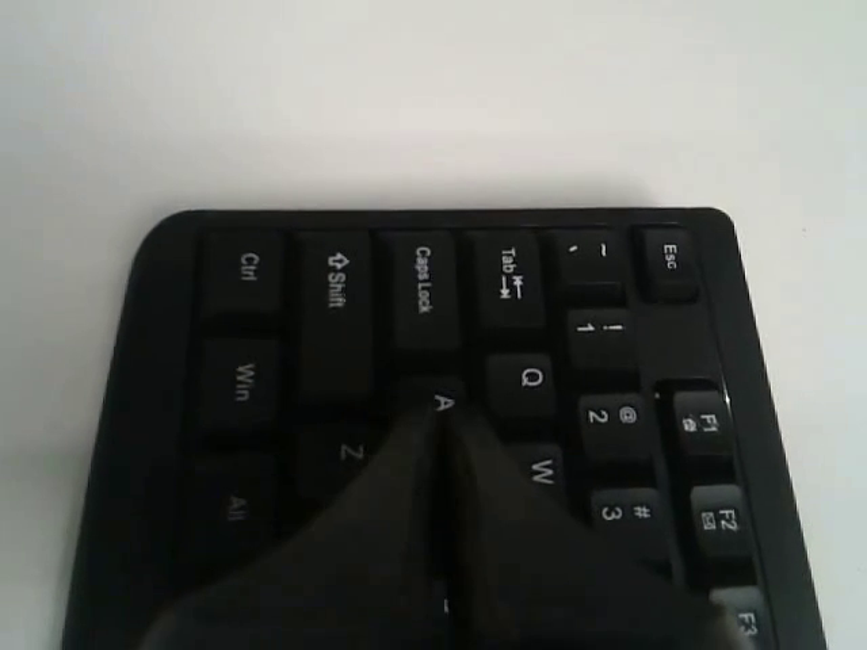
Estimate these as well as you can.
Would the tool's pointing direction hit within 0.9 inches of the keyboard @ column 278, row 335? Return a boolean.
False

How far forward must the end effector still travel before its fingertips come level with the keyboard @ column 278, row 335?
Around 2.7 centimetres

